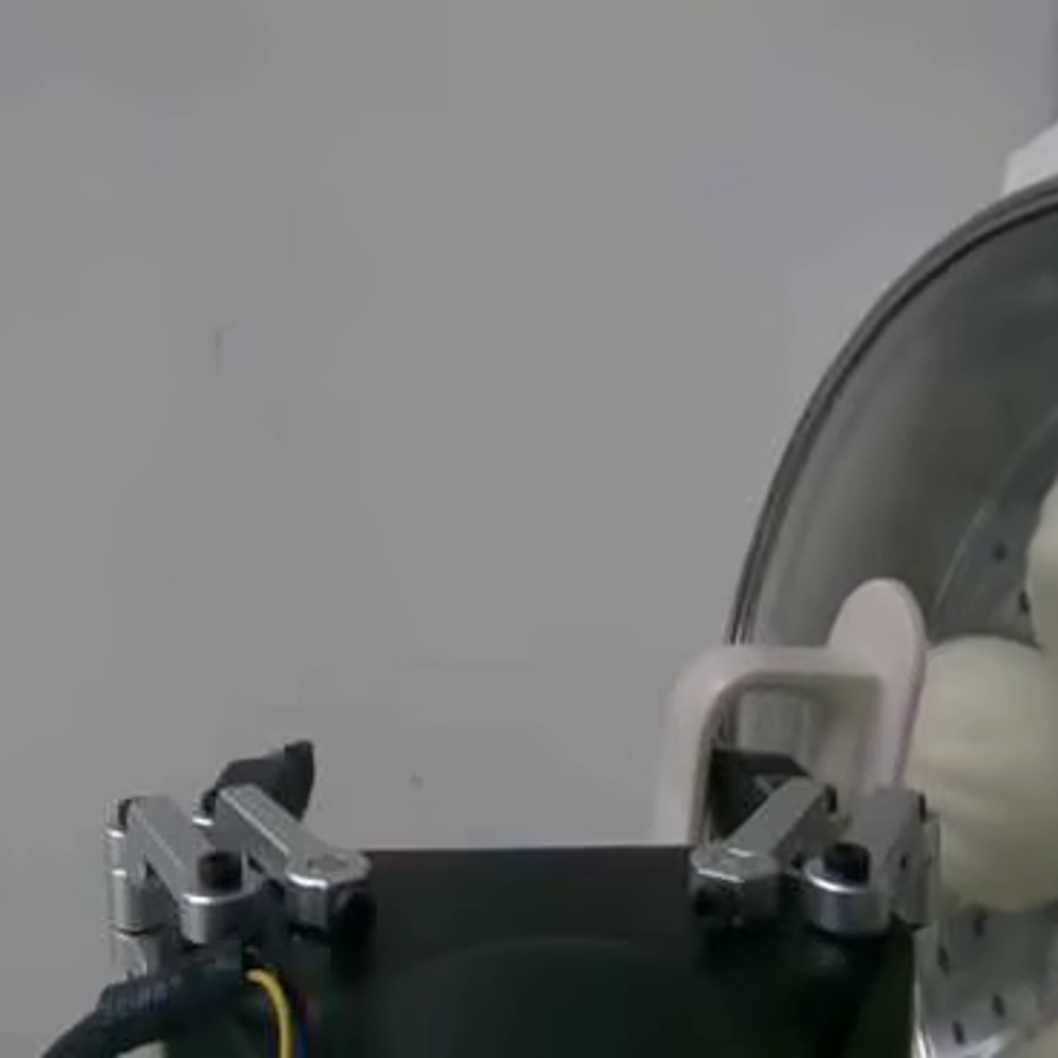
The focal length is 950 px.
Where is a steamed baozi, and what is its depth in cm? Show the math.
Position in the image: (1010, 751)
Edges: (1009, 642), (1009, 909)
Apparent span = 909 - 642 = 267 px
Physical span: about 7.7 cm
Distance = focal length * physical span / apparent span = 950 * 7.7 / 267 = 27.4 cm
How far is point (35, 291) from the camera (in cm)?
51.4
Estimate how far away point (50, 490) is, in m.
0.517
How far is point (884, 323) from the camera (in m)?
0.275
